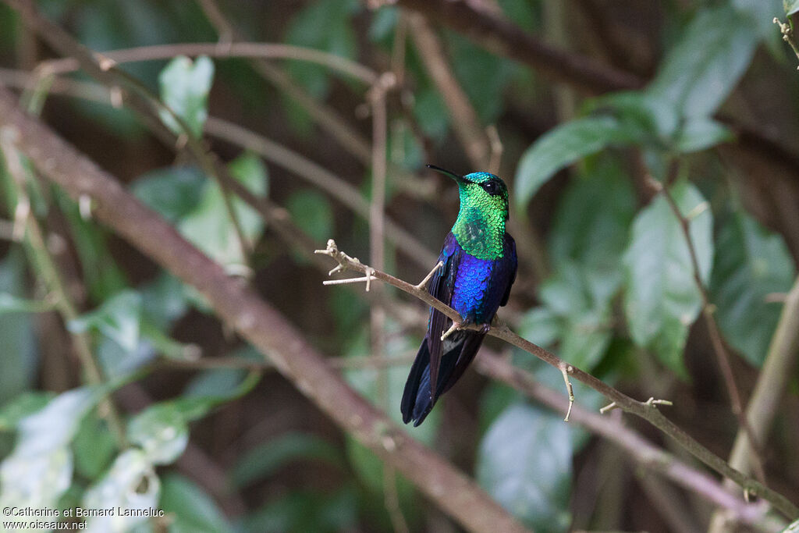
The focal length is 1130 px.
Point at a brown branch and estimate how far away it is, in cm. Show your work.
Location: (714, 331)
Opposite edges: (652, 177), (765, 481)
Apparent span = √((765 - 652)² + (481 - 177)²) = 324 px
Real span ≈ 11.8 cm
Depth = focal length · real span / apparent span = 1130 · 11.8 / 324 = 41.2 cm
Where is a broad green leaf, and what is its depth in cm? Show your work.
Location: (666, 274)
Opposite edges: (657, 356), (677, 183)
Apparent span = √((677 - 657)² + (356 - 183)²) = 174 px
Real span ≈ 7.2 cm
Depth = focal length · real span / apparent span = 1130 · 7.2 / 174 = 46.8 cm
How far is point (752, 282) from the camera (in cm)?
51.1
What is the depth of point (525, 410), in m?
0.559
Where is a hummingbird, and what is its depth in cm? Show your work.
Location: (463, 289)
Opposite edges: (420, 424), (496, 176)
Apparent span = √((496 - 420)² + (424 - 176)²) = 259 px
Real span ≈ 7.8 cm
Depth = focal length · real span / apparent span = 1130 · 7.8 / 259 = 34.0 cm
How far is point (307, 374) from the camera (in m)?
0.519
